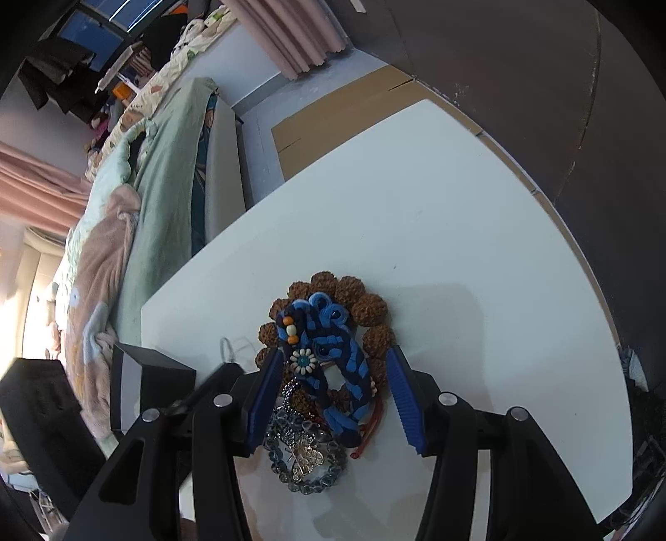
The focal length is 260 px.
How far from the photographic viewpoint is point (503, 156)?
556 millimetres

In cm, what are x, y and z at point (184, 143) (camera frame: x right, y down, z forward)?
(-46.4, -44.4, 61.2)

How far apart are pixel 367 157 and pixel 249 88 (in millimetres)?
1596

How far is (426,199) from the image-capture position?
0.16 m

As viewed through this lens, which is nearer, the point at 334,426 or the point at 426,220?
the point at 334,426

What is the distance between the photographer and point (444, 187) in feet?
0.50

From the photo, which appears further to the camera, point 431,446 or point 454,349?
point 454,349

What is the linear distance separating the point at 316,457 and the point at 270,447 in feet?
0.12

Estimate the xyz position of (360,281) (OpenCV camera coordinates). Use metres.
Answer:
(0.017, -0.002, 0.153)

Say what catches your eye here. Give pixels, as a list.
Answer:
- seed-bead bracelet [371,308]

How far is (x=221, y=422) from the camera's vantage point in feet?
0.21

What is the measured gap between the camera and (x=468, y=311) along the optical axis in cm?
12.9

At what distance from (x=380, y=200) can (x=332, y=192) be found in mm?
42

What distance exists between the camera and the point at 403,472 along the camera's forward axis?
0.12 meters

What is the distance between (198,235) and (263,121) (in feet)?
3.29

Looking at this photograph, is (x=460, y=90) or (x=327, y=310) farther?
(x=460, y=90)

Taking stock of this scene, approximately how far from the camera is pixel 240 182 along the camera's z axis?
856 mm

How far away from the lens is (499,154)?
564mm
